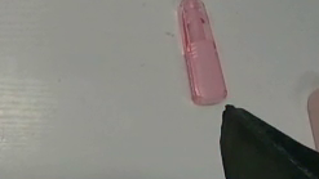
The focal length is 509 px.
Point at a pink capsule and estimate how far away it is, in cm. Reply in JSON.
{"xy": [203, 50], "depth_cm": 39.0}
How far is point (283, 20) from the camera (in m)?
0.419
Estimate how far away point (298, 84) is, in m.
0.410
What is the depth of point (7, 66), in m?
0.374
